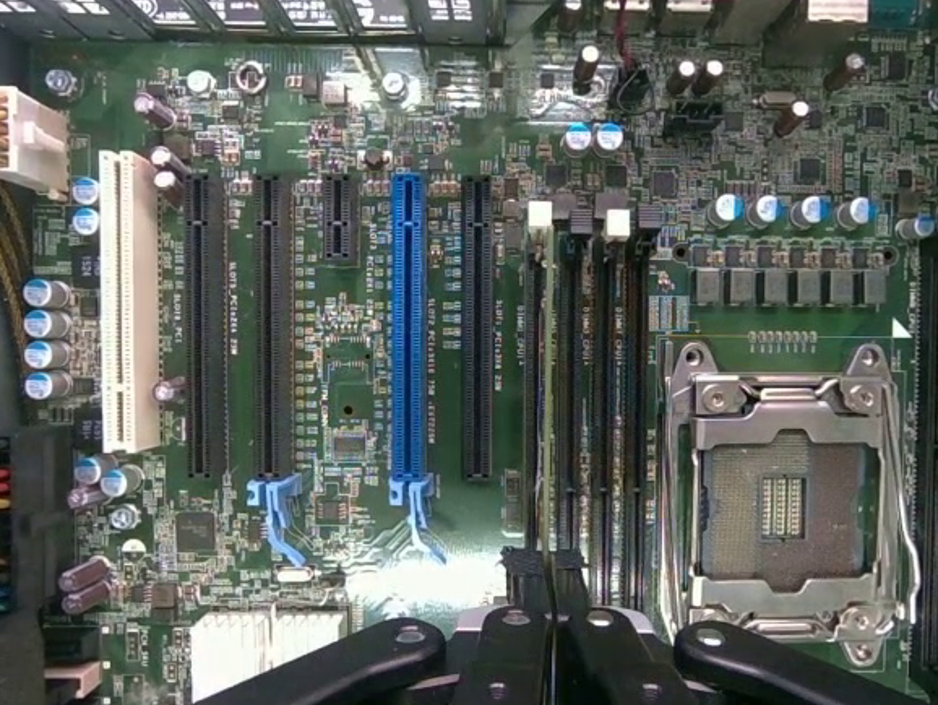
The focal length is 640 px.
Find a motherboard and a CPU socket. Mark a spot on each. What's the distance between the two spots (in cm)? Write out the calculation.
Motherboard: pixel (391, 317), depth ≈ 19.1 cm
CPU socket: pixel (784, 509), depth ≈ 20.0 cm
Difference in the image plane ≈ 13.5 cm
Depth difference = 20.0 − 19.1 = 0.9 cm
Distance = √(difference in the image plane² + depth difference²) = √(13.5² + 0.9²) = 13.5 cm
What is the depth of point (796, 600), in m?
0.199
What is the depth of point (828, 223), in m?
0.200
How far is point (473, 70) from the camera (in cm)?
19.7
